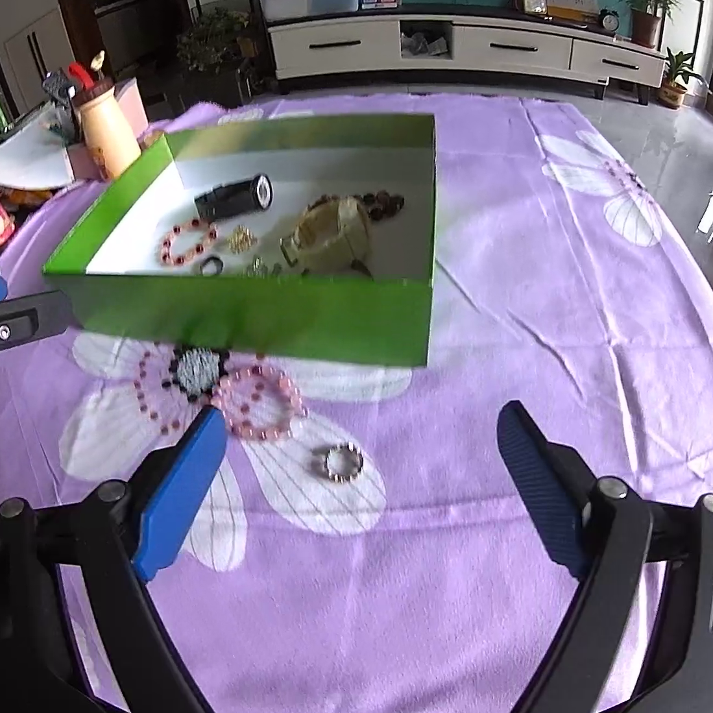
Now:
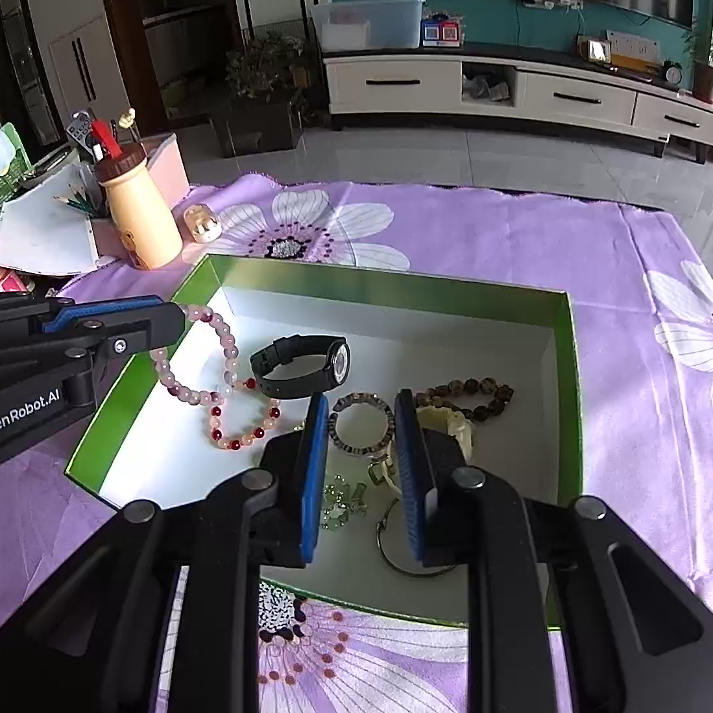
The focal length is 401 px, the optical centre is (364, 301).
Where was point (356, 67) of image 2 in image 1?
[299, 32]
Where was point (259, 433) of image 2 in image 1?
[199, 249]
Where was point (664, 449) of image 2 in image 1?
[554, 240]
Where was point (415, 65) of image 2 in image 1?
[355, 26]
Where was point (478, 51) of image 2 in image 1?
[415, 10]
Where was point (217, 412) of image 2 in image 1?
[167, 244]
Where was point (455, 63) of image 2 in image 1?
[393, 22]
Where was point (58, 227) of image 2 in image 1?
[39, 159]
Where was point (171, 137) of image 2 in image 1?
[133, 81]
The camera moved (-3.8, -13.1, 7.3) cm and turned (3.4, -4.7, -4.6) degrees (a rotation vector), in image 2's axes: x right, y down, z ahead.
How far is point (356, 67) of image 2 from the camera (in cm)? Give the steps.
In image 1: (299, 32)
Lens distortion: too large to triangulate
Estimated depth ≈ 155.6 cm
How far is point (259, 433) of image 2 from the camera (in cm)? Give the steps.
In image 1: (199, 249)
Lens distortion: too large to triangulate
Estimated depth ≈ 26.8 cm
